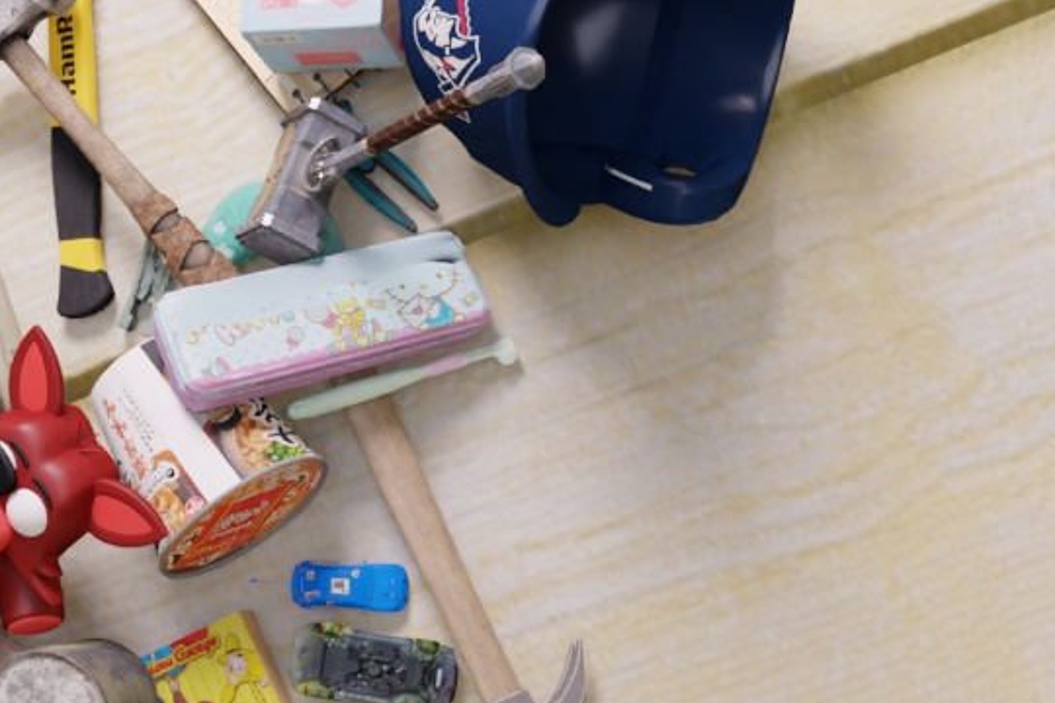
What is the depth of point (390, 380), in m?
1.135
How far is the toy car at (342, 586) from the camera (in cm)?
113.0
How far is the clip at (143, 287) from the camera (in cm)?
121.0
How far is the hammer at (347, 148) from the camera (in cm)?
102.9
